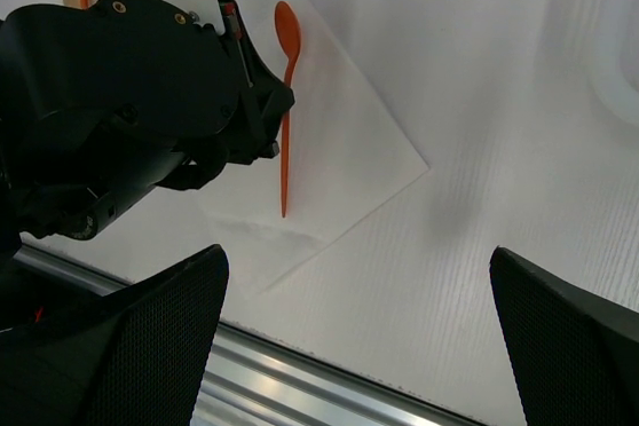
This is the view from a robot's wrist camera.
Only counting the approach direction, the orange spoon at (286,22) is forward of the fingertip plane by 28 centimeters.
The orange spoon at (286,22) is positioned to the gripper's left.
